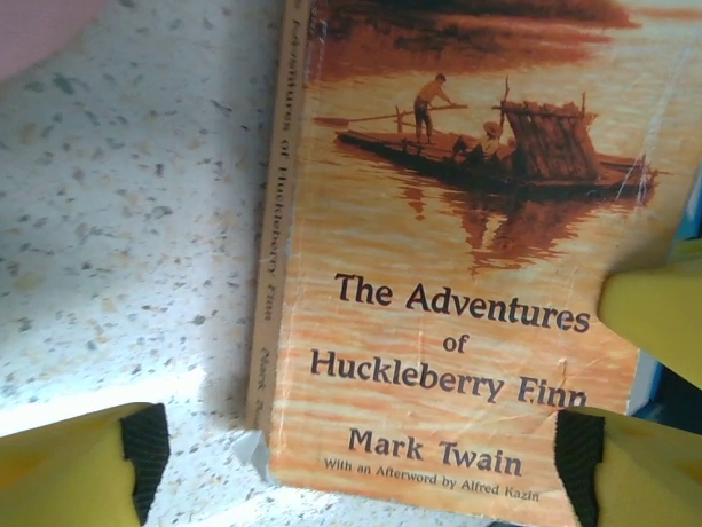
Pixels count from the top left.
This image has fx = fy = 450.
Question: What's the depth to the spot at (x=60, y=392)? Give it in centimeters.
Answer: 12.2 cm

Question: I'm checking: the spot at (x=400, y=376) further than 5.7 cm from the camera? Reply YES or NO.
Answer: YES

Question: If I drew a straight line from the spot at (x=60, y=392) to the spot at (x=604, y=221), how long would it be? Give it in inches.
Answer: 6.2 in

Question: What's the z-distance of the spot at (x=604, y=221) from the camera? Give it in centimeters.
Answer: 12.3 cm

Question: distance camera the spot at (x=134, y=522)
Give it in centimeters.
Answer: 8.3 cm

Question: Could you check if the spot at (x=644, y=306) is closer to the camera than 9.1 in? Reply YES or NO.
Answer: YES

